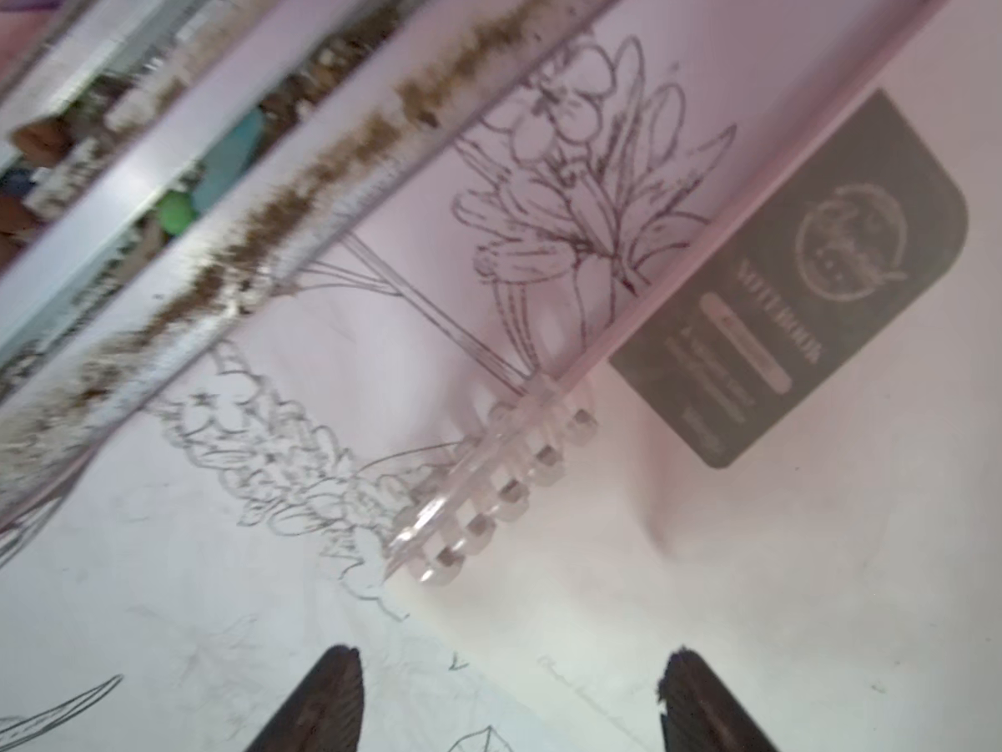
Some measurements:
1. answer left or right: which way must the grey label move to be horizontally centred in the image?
left
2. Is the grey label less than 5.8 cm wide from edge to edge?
yes
